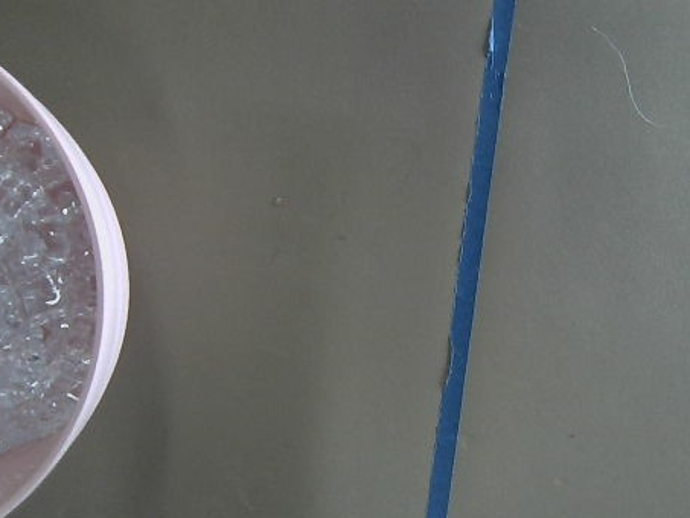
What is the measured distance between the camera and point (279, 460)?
0.346 m

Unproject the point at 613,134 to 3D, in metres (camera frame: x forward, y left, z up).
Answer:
(0.328, -0.127, 0.059)

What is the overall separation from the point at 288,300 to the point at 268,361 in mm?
31

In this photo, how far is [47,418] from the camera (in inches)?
12.16

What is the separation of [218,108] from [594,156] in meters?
0.180

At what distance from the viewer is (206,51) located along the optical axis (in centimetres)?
34.3

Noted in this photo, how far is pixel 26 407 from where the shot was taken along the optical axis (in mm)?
311

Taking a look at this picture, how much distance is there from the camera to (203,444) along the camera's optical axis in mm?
348

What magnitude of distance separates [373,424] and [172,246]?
13.0 cm

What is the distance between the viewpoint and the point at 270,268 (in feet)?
1.126

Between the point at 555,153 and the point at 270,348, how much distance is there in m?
0.166

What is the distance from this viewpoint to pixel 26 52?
1.149 ft

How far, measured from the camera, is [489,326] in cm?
33.5

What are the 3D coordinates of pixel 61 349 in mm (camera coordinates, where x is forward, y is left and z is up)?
(311, 121, -39)

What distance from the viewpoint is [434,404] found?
13.33 inches

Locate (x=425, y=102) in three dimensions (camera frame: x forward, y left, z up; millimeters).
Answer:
(335, -38, 74)

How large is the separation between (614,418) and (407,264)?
0.414ft

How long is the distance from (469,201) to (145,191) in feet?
0.509
